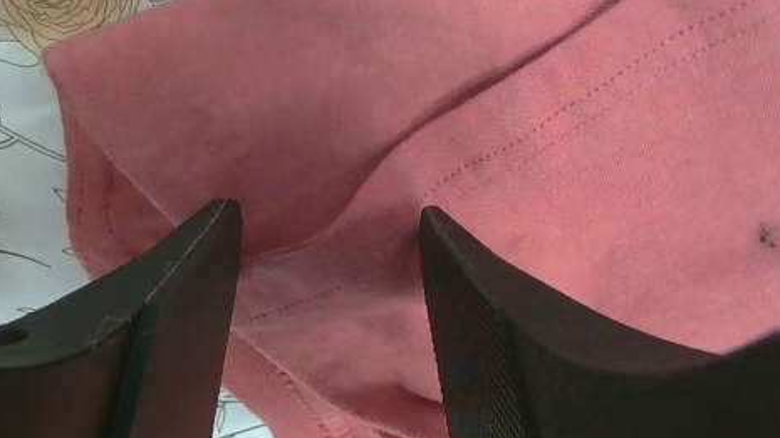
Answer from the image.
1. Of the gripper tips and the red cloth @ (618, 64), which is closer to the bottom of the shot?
the gripper tips
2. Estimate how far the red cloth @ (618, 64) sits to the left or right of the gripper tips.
64 millimetres right
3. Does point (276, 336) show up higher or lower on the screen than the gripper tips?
lower
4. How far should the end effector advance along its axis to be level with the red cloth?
22 millimetres
